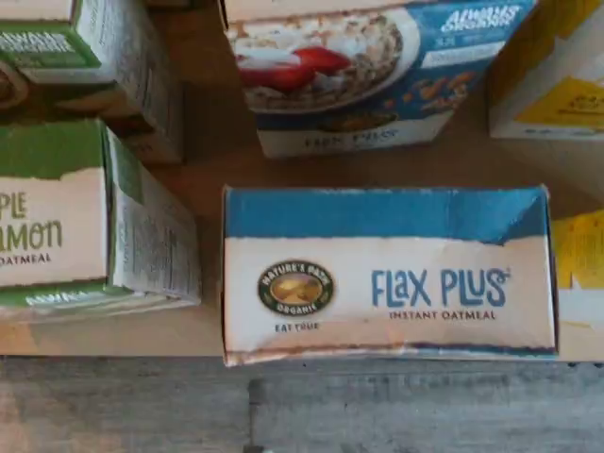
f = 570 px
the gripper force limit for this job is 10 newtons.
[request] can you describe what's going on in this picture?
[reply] several cardboard food boxes are sitting on a tan surface, seen from above. there are green and white ones on the left, blue and white ones in the middle and yellow and white ones on the right. below the edge of the surface there's a grey, wood-look area.
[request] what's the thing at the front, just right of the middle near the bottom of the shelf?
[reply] it's a blue and white box of nature's path flax plus instant oatmeal.
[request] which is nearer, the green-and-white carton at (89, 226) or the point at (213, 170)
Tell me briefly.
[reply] Going with the green-and-white carton.
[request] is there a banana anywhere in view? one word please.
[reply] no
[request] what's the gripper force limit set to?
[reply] the gripper force limit is 10 newtons.
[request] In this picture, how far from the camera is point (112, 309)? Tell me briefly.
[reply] I'd say 30.6 cm.
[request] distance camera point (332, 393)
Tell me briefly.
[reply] 48.1 cm.
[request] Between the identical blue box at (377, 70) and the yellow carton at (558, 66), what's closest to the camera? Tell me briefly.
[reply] The identical blue box is closer.
